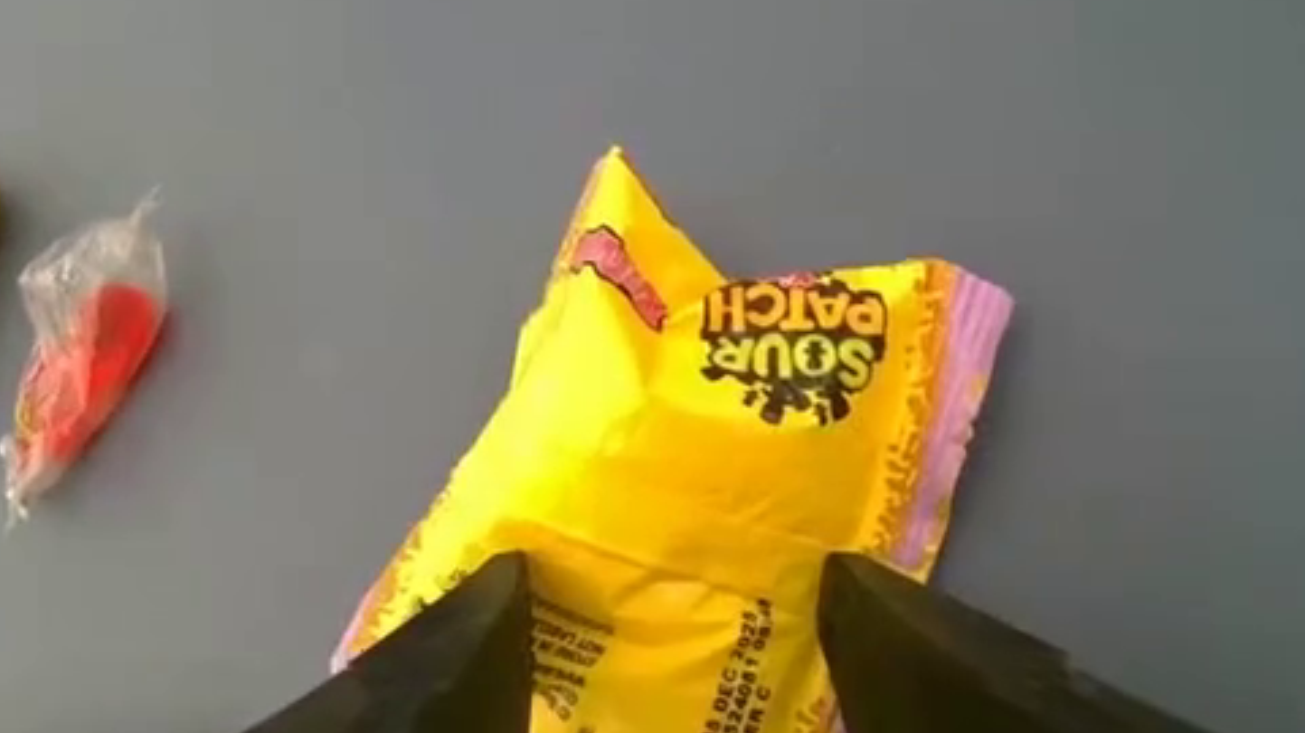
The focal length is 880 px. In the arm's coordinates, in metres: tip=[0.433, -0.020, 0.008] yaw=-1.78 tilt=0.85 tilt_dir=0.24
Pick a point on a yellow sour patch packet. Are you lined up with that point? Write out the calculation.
Yellow sour patch packet: pixel (723, 511)
Spot straight below the gripper: (690, 607)
Error right in the picture ≈ 0.007 m
Error up in the picture ≈ 0.010 m
Picture right, in the arm's axes = (cos(yaw), sin(yaw)) = (cos(-1.78), sin(-1.78)) = (-0.208, -0.978)
Picture up, in the arm's axes = (-sin(yaw), cos(yaw)) = (0.978, -0.208)
Move = error right × picture right + error up × picture up = 0.007 × (-0.208, -0.978) + 0.010 × (0.978, -0.208) = (0.008, -0.009) m
Goal = tip + move = (0.433, -0.020) + (0.008, -0.009) = (0.441, -0.029) m
Distance to move = √(0.008² + (-0.009)²) = 0.012 m
Lined up (within 0.02 m)? 0.012 < 0.02, so yes
